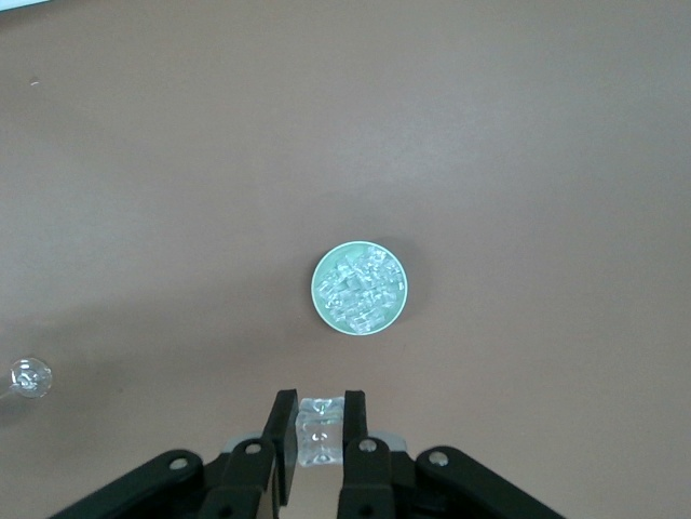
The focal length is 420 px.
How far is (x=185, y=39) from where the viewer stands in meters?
0.591

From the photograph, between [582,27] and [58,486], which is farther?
[58,486]

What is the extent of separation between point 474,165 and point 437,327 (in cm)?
24.6

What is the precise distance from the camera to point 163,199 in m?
0.624

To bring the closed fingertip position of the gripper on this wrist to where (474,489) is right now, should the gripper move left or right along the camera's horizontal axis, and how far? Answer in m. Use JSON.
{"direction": "right", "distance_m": 0.040}

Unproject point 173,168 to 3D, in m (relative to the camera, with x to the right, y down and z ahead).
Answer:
(-0.259, -0.138, 0.617)

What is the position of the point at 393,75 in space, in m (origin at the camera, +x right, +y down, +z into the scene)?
(0.064, -0.263, 0.590)

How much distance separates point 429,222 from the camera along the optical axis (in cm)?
61.8

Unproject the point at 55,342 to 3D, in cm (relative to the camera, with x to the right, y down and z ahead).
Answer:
(-46.8, 12.9, 66.2)

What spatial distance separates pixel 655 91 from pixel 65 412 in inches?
40.35

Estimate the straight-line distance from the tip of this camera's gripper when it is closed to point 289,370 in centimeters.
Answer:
51.2

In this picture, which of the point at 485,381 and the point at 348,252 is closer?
the point at 348,252

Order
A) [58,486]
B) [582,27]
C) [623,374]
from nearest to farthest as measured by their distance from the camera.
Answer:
[582,27] → [623,374] → [58,486]

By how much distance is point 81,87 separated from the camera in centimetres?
60.4

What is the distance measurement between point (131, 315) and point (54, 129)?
29.9cm

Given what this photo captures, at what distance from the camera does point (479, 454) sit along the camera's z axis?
2.195ft

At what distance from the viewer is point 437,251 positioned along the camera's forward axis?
0.624 m

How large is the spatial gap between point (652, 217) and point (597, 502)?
0.463 m

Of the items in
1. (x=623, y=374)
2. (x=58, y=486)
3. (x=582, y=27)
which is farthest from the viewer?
(x=58, y=486)

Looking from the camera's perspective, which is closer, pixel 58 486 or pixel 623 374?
pixel 623 374

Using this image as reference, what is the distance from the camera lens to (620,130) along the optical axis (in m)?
0.591

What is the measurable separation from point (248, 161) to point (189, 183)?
0.313ft

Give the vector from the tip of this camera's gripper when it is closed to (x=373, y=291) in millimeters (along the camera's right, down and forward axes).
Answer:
(46, -17, 427)

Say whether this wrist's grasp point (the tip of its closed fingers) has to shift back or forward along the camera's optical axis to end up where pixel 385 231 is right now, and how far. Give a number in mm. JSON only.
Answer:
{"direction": "forward", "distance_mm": 458}

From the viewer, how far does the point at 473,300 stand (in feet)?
2.074

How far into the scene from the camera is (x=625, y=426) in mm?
655

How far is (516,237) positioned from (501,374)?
0.703ft
